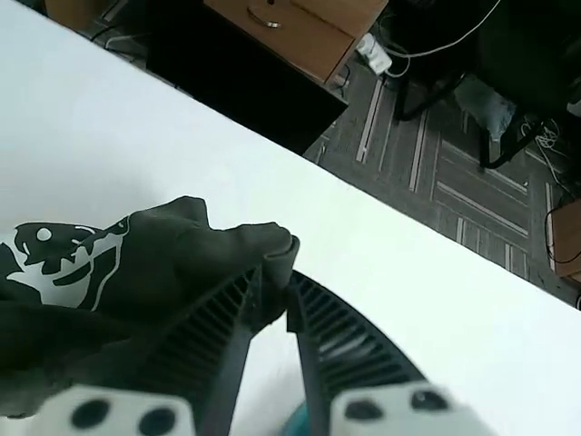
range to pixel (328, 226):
0.428 meters
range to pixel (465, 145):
1.702 meters
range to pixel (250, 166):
0.421 meters
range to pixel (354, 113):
1.521 meters
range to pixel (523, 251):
1.574 meters
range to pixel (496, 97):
1.790 meters
